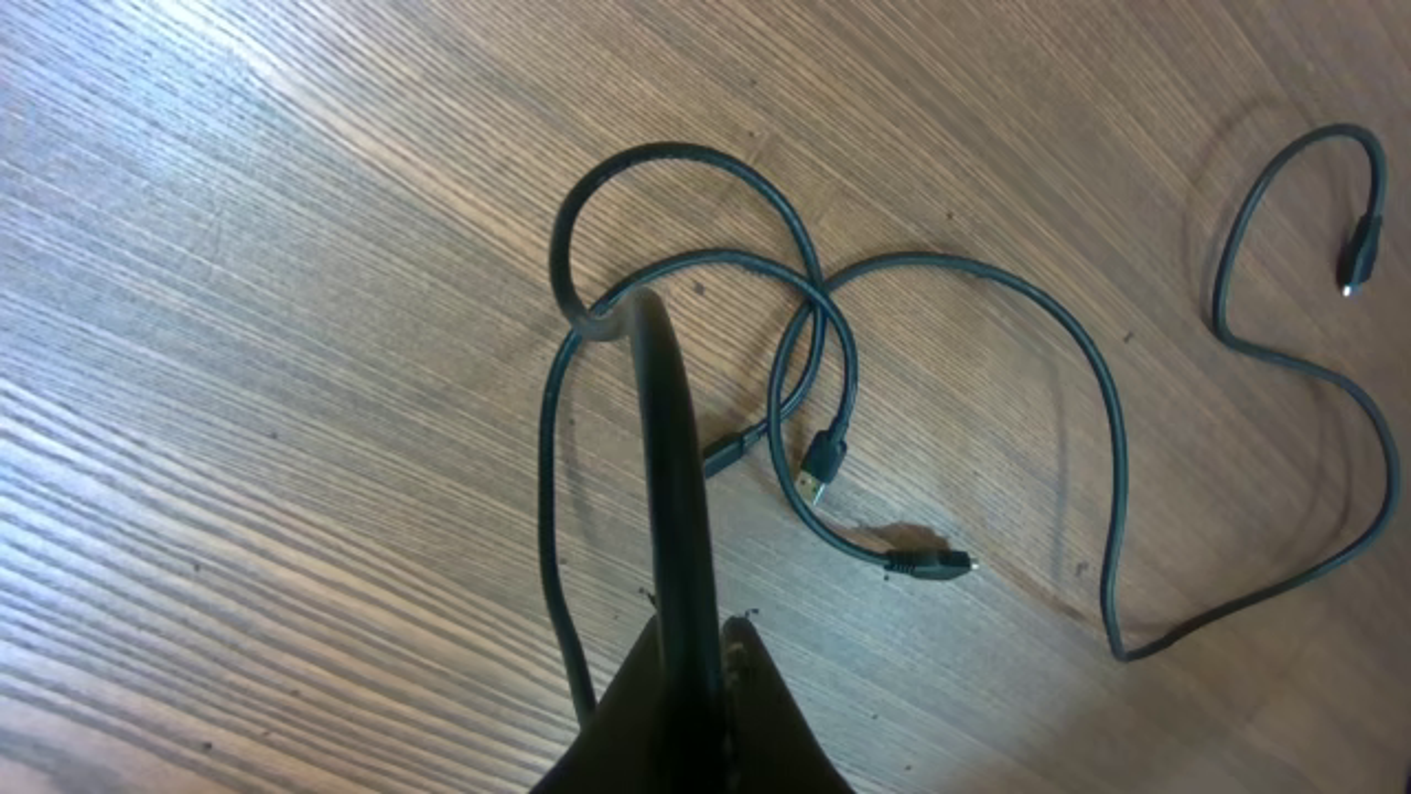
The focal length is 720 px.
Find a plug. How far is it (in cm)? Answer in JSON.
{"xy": [1359, 250], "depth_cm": 39.4}
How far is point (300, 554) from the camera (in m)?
0.27
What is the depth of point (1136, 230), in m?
0.35
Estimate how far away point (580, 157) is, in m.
0.27
